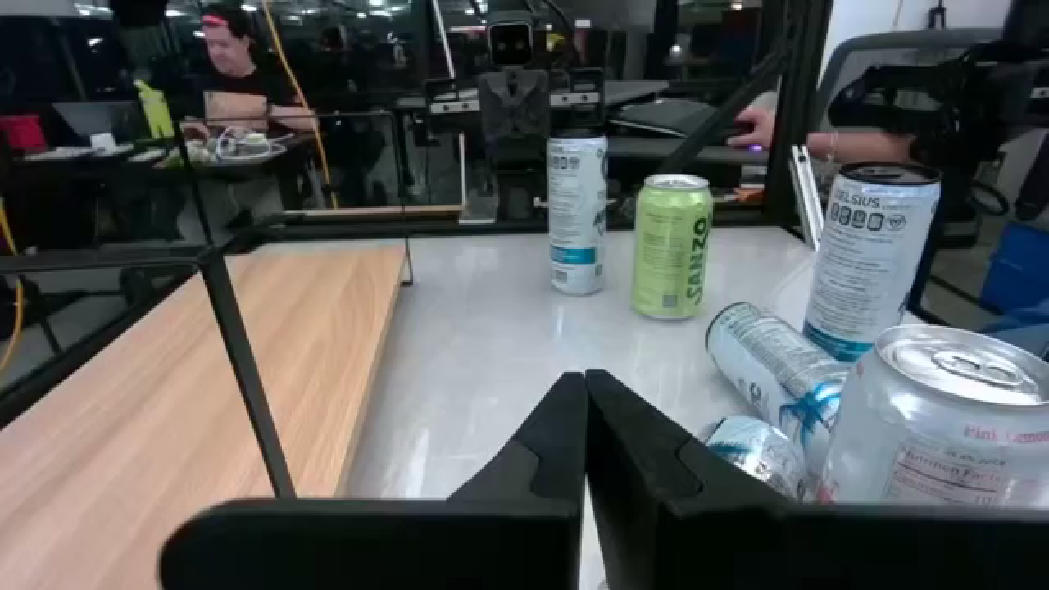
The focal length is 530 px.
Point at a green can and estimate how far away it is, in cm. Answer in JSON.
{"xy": [676, 202], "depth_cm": 43.7}
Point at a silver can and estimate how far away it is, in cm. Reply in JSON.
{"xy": [577, 156], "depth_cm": 48.5}
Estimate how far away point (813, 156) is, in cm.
80.4
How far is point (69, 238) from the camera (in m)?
3.203
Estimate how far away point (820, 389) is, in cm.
29.7
